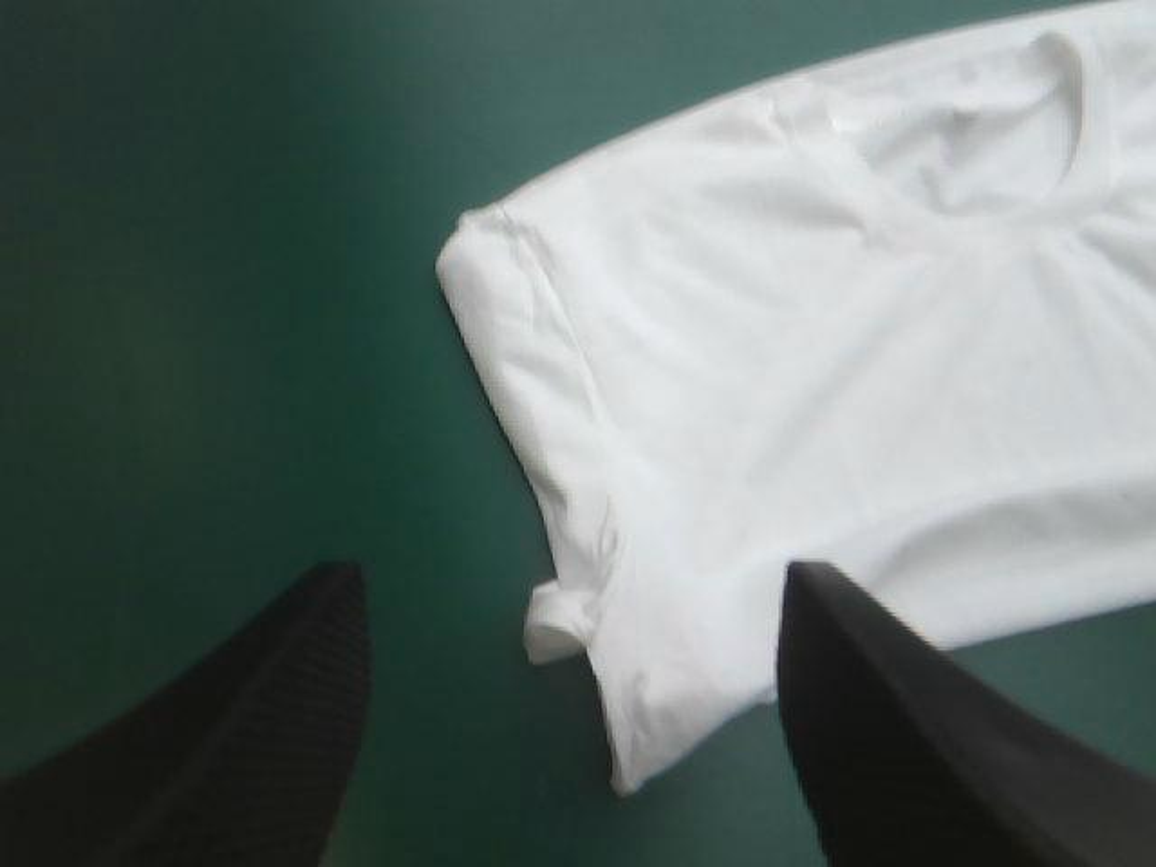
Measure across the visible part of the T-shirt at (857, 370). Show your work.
True size ≈ 30.0 cm
Opposite edges: (753, 87), (959, 646)
Size in the image = √((959 − 753)² + (646 − 87)²) = 596 px
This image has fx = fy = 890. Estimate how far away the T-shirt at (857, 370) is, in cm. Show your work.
Distance from the camera = focal length × true size / size in the image = 890 × 30.0 / 596 = 44.8 cm
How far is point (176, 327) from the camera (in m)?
0.439
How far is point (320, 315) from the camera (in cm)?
44.0
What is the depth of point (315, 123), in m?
0.489
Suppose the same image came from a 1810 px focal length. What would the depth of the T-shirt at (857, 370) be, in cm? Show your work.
Distance from the camera = focal length × true size / size in the image = 1810 × 30.0 / 596 = 91.1 cm
